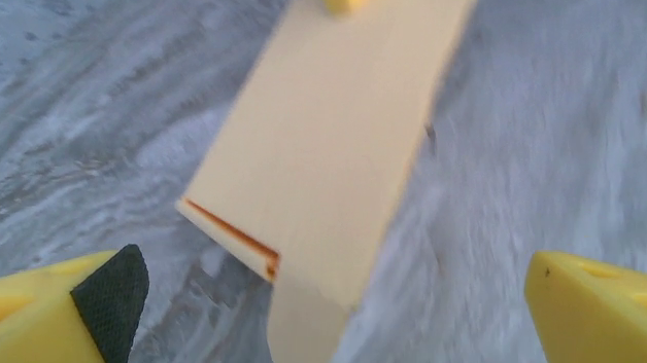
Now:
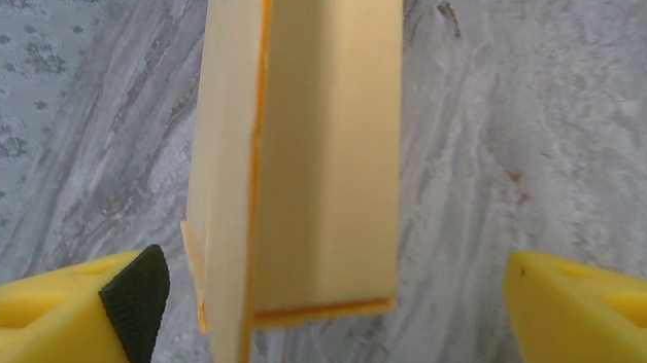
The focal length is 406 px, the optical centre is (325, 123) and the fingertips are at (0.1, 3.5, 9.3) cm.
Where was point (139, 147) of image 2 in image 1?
[135, 122]
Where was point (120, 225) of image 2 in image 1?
[94, 181]
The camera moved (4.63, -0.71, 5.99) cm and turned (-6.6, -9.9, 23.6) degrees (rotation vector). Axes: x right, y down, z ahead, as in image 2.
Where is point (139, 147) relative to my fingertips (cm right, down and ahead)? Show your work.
Match in image 1: (135, 122)
Lens distortion: small
Corrected for the turn = (135, 122) rotated by (6.6, 9.9, -23.6) degrees = (219, 136)
Disparity in x = 219 - 139 = 80 px
Pixels from centre = 219 - 325 = -106 px
Depth = (focal length * move right - pixels from centre * move ahead) / disparity = (406 * 4.63 - (-106) * 5.99) / 80 = (1879.78 - (-634.94)) / 80 = 2514.72 / 80 = 31.4 cm
Right of the camera = (x - centre x) * depth / focal length = (139 - 325) * 31.4 / 406 = -14.4 cm
Down from the camera = (y - centre y) * depth / focal length = (147 - 123) * 31.4 / 406 = 1.9 cm
Offset = (right, down, depth) - fingertips = (-14.4, 1.9, 31.4) - (0.1, 3.5, 9.3) = (-14.5, -1.6, 22.1) cm
Between the fingers? no
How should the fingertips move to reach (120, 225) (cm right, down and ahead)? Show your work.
Match in image 1: (94, 181)
Lens distortion: small
Corrected for the turn = (94, 181) rotated by (6.6, 9.9, -23.6) degrees = (210, 199)
Disparity in x = 210 - 120 = 90 px
Pixels from centre = 210 - 325 = -115 px
Depth = (focal length * move right - pixels from centre * move ahead) / disparity = (406 * 4.63 - (-115) * 5.99) / 90 = (1879.78 - (-688.85)) / 90 = 2568.63 / 90 = 28.5 cm
Right of the camera ≈ -14.5 cm
Down from the camera ≈ 7.3 cm
Offset = (right, down, depth) - fingertips = (-14.5, 7.3, 28.5) - (0.1, 3.5, 9.3) = (-14.6, 3.8, 19.2) cm
Between the fingers? no
